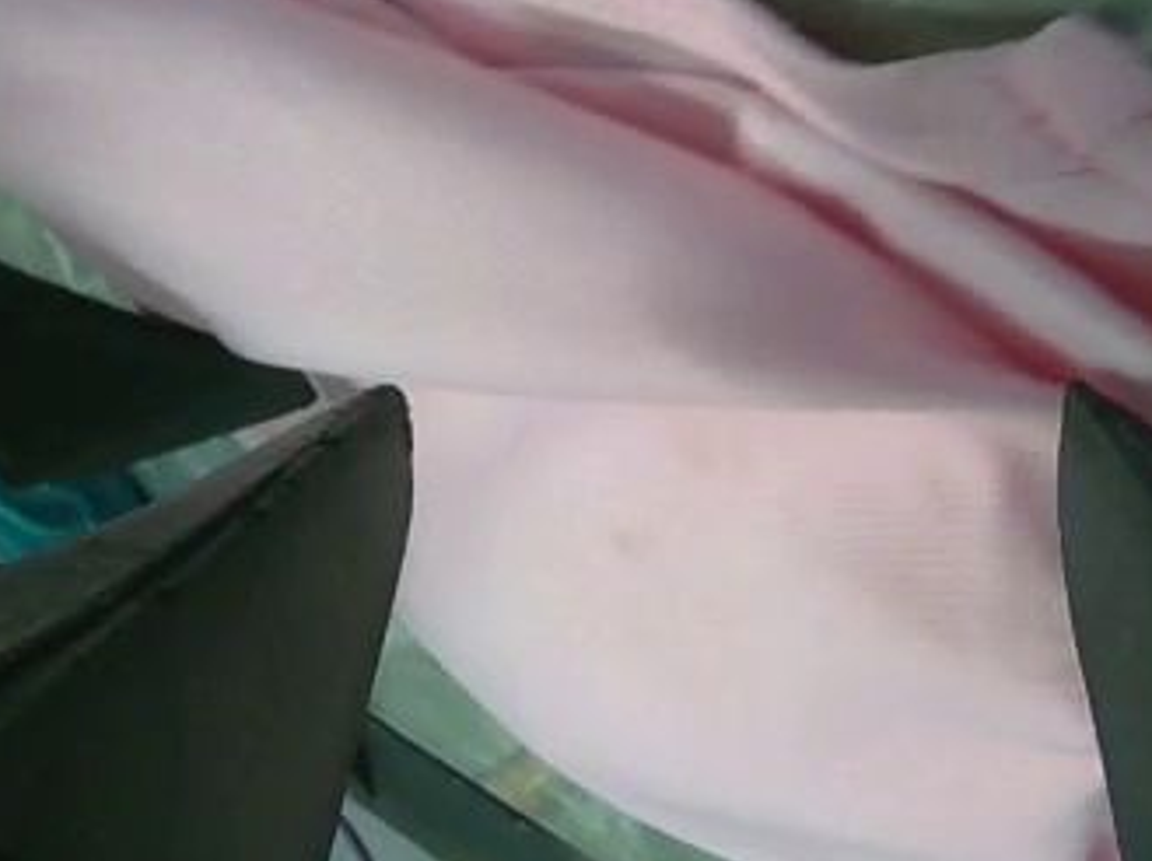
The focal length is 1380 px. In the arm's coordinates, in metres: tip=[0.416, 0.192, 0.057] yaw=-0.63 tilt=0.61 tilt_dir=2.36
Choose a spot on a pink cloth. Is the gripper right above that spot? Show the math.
Pink cloth: pixel (730, 306)
Where the gripper would land: (815, 323)
Gap right in the picture ≈ -0.010 m
Gap up in the picture ≈ 0.000 m
Picture right, in the arm's axes = (cos(yaw), sin(yaw)) = (cos(-0.63), sin(-0.63)) = (0.808, -0.589)
Picture up, in the arm's axes = (-sin(yaw), cos(yaw)) = (0.589, 0.808)
Move = gap right × picture right + gap up × picture up = -0.010 × (0.808, -0.589) + 0.000 × (0.589, 0.808) = (-0.008, 0.006) m
New position = tip + move = (0.416, 0.192) + (-0.008, 0.006) = (0.408, 0.198) m
Distance to move = √((-0.008)² + 0.006²) = 0.010 m
Lined up (within 0.02 m)? 0.010 < 0.02, so yes
